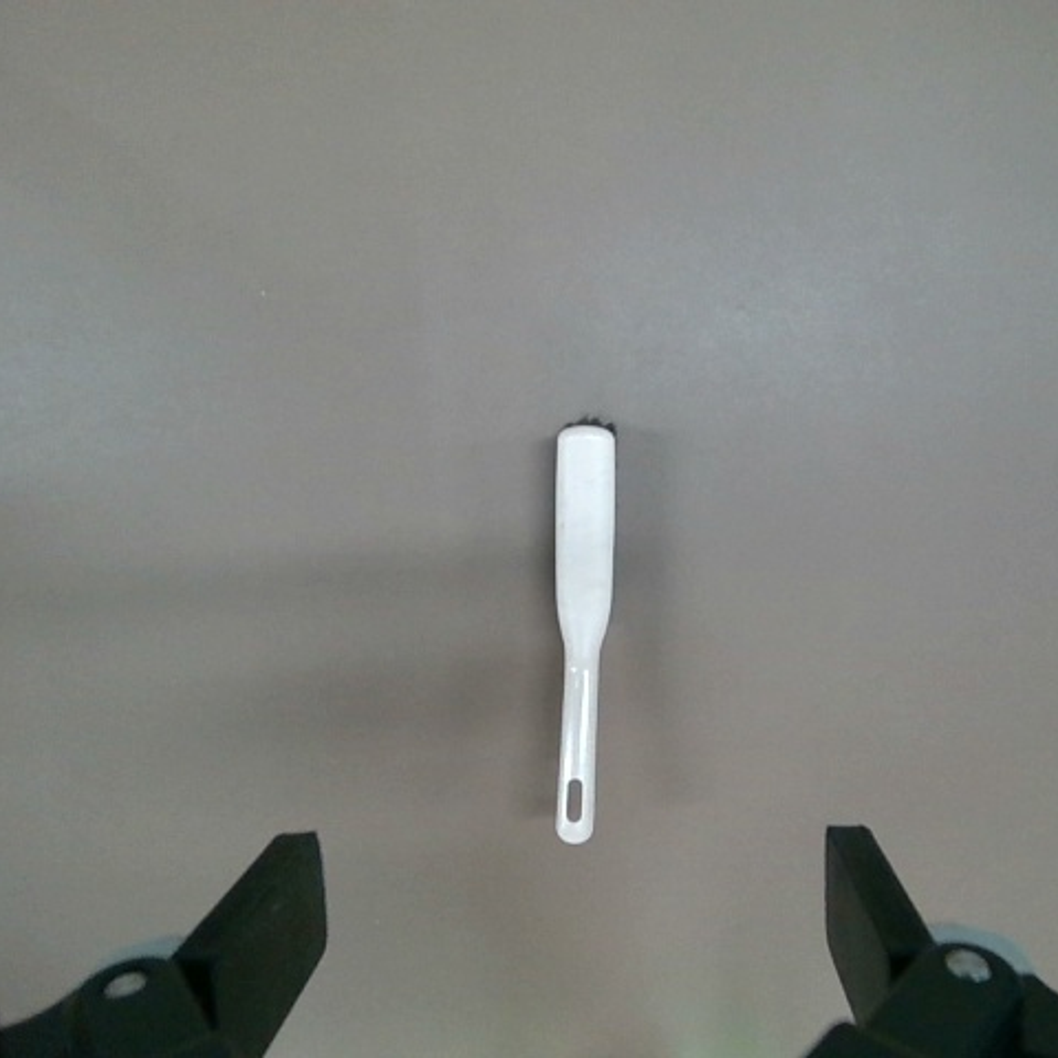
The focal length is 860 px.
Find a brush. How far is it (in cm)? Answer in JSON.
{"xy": [580, 574], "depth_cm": 59.1}
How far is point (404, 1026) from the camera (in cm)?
68.1
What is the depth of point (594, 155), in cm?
58.4
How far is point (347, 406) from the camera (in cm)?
60.9
